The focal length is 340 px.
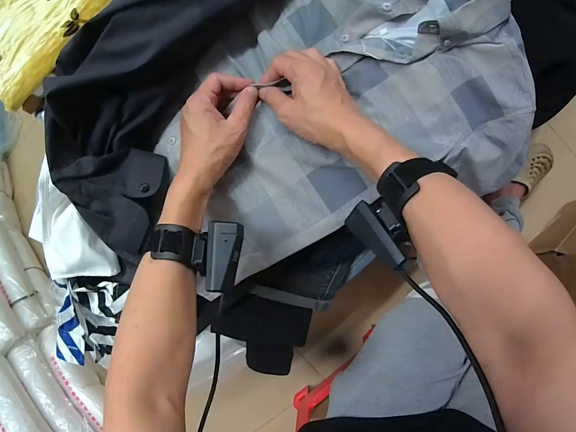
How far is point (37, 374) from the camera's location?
821 mm

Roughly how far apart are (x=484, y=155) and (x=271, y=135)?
256 millimetres

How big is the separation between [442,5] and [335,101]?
0.670ft

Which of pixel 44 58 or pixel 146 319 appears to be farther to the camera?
pixel 44 58

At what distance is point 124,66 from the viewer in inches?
12.93

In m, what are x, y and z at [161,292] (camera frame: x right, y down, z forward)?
(-0.114, 0.069, 0.288)

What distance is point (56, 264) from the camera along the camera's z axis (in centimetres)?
42.3

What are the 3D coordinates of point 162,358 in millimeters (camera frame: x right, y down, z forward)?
(-108, 124, 264)

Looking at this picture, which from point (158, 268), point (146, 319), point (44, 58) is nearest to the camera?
point (146, 319)

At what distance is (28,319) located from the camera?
3.037ft

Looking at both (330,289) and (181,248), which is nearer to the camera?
(181,248)

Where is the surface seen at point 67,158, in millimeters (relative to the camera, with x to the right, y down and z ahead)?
(-285, -78, 372)

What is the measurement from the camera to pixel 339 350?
1.018 meters

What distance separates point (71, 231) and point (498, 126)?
1.873 feet

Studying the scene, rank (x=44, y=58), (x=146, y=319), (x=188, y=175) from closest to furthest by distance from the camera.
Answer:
(x=146, y=319) → (x=188, y=175) → (x=44, y=58)

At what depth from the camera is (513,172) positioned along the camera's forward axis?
0.346 meters

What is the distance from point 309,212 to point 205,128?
0.153 meters

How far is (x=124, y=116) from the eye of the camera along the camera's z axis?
15.21 inches

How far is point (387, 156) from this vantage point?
27.5cm

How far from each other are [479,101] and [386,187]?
0.187m

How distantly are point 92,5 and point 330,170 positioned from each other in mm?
508

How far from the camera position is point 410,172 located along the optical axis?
0.842 feet

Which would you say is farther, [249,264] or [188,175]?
[249,264]
